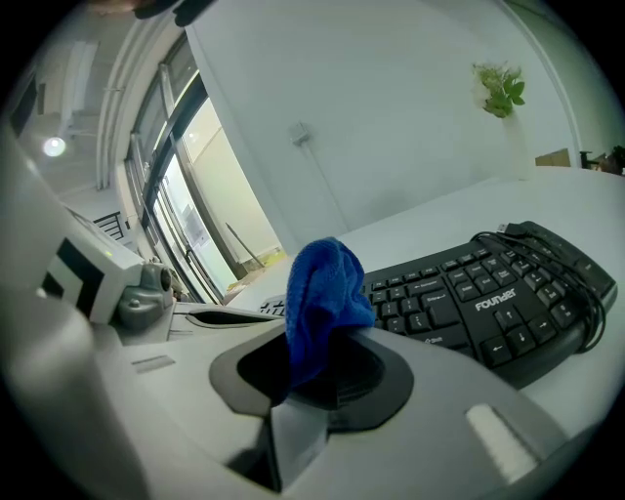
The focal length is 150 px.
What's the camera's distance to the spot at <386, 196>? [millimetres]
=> around 582mm
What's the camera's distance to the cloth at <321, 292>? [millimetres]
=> around 78mm
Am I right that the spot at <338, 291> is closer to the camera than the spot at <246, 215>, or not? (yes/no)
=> yes
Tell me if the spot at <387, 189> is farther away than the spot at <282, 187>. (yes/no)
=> no
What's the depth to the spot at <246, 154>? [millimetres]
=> around 681mm
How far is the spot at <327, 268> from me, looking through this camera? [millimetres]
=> around 82mm
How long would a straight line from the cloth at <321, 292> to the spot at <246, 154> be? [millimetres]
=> around 882mm
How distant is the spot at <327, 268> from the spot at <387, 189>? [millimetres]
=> around 631mm
